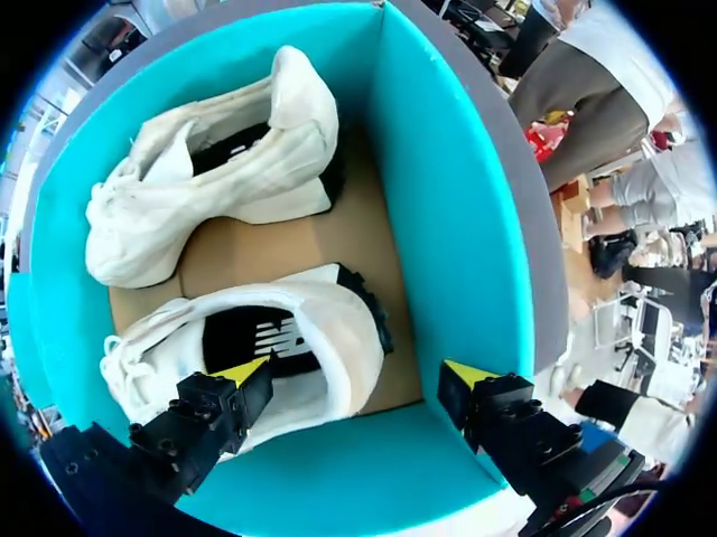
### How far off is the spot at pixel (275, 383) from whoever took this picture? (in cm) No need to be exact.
Roughly 15 centimetres.

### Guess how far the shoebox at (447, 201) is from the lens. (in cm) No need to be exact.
It's roughly 10 centimetres from the lens.

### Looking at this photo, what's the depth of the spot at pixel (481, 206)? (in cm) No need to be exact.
Depth: 8 centimetres.

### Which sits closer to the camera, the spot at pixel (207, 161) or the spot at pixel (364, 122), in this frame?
The spot at pixel (207, 161) is in front.

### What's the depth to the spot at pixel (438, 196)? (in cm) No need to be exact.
About 11 centimetres.

